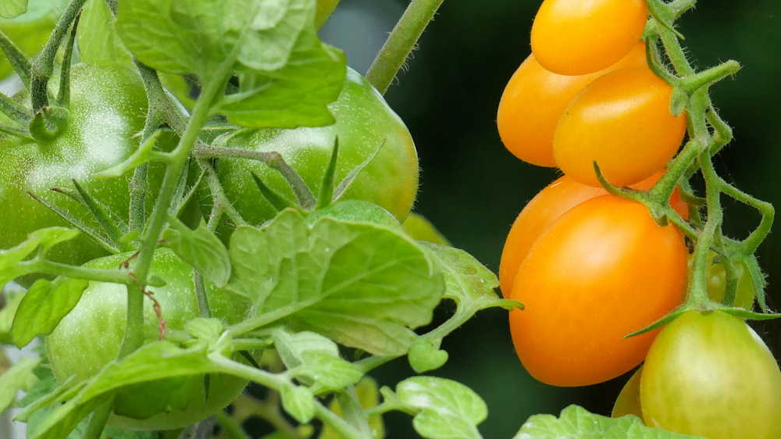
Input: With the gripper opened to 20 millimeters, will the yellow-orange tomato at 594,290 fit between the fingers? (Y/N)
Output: N
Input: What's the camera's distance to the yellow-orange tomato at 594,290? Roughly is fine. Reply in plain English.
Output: The yellow-orange tomato at 594,290 lies at roughly 357 millimeters from the camera.
